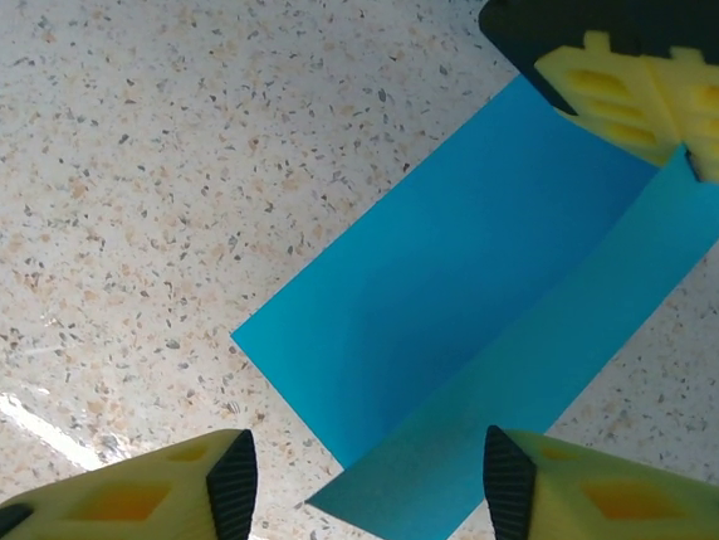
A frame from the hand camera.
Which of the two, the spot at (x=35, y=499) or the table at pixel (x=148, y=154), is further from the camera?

table at pixel (x=148, y=154)

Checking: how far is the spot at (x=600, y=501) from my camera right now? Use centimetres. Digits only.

6.9

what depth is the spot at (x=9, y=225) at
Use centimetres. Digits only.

17.4

